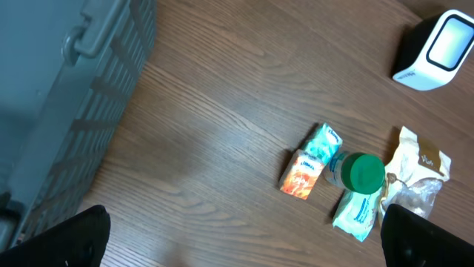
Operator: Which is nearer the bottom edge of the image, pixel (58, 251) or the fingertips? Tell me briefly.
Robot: Pixel (58, 251) is closer to the bottom edge than the fingertips.
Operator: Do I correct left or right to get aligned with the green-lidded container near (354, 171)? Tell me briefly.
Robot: Confirmed: right.
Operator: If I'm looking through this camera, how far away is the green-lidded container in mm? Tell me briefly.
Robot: Around 377 millimeters.
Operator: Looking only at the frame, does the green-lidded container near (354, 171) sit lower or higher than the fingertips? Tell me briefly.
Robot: In the frame, the green-lidded container near (354, 171) appears higher than the fingertips.
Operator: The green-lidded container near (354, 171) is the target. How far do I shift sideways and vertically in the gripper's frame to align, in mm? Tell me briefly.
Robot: Move the gripper 183 millimeters right and 146 millimeters down.
